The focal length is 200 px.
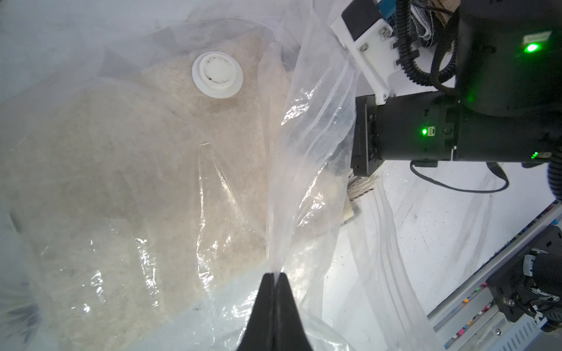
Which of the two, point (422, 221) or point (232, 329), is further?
point (422, 221)

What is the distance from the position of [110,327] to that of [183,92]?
0.28 meters

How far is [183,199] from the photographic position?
10.19 inches

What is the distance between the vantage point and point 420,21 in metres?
0.35

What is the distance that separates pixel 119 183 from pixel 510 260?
646 mm

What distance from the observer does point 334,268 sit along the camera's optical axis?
0.950 ft

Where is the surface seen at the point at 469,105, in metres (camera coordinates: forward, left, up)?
(0.143, -0.141, 0.046)

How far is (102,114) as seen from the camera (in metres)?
0.26

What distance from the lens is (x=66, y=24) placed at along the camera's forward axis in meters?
0.26

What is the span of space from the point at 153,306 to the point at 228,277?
9.1 cm

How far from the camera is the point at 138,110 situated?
0.26 metres

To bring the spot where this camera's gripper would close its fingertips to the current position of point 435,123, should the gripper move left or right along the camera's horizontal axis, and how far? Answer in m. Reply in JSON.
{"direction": "right", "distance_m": 0.132}

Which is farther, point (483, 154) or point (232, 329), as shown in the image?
point (232, 329)

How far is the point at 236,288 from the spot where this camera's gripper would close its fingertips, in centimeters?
19.5

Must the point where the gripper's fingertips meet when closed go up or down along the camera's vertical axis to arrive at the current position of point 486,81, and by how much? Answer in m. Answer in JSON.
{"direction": "up", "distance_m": 0.106}

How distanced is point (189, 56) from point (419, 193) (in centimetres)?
42.3

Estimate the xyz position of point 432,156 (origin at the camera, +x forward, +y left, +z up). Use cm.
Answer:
(17.4, -13.8, 1.3)

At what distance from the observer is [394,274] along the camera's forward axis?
309mm

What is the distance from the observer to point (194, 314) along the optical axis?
0.24 m

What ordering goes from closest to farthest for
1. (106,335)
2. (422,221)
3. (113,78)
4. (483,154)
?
(483,154), (106,335), (113,78), (422,221)

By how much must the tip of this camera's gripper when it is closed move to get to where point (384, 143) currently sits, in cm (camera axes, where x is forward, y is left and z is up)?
(9.5, -10.3, 7.7)

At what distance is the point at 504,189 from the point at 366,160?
39.9 cm

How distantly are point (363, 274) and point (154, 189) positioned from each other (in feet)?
1.05

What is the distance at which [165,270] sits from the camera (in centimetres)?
24.4

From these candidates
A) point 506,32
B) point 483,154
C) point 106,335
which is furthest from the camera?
point 106,335

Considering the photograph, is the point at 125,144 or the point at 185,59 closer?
the point at 125,144

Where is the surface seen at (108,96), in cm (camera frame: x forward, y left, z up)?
(26.0, 22.5, 9.4)
